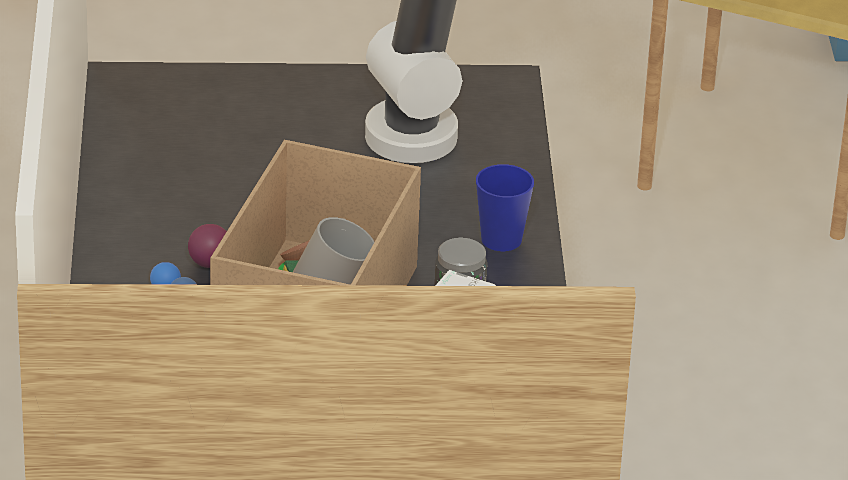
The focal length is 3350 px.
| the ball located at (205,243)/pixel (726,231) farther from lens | pixel (726,231) |
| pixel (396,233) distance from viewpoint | 15.0 ft |
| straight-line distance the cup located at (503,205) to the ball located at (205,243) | 1.4 ft |
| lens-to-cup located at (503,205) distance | 15.4 ft |
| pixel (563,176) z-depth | 20.9 ft |
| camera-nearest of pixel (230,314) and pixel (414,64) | pixel (230,314) |
